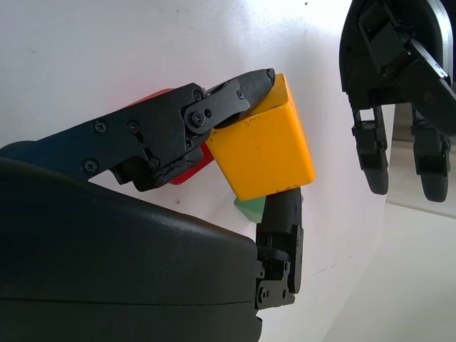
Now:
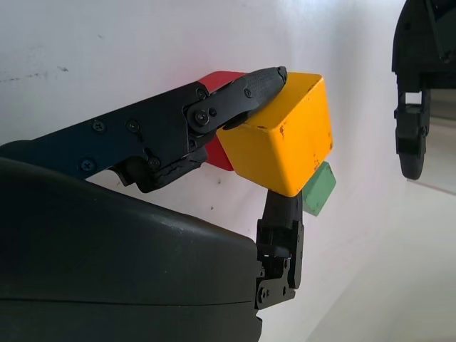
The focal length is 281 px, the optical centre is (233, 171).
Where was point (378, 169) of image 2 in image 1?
[350, 189]
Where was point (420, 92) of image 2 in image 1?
[371, 109]
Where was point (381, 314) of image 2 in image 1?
out of view
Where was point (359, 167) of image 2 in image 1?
[330, 186]
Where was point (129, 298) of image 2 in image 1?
on the gripper
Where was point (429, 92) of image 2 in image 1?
[380, 109]
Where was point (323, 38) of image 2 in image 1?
[276, 61]
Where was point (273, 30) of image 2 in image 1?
[224, 52]
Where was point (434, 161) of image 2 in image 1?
[408, 182]
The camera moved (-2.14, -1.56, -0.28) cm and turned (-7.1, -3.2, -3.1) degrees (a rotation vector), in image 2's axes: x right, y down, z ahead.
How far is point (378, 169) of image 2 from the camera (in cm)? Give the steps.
Match in image 1: (350, 189)
Lens distortion: small
Corrected for the turn = (350, 189) rotated by (7.1, 3.2, 3.1) degrees = (368, 161)
Parallax in x = 368 - 378 = -10 px
Pixels from centre = 368 - 233 = 135 px
Depth = (focal length × move right - pixels from centre × move ahead) / parallax = (281 × (-2.14) - 135 × (-0.28)) / (-10) = (-601.34 - (-37.8)) / (-10) = -563.54 / (-10) = 56.4 cm
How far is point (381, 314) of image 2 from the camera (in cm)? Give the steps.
Match in image 1: out of view, so can't triangulate
Depth ≈ 83.0 cm
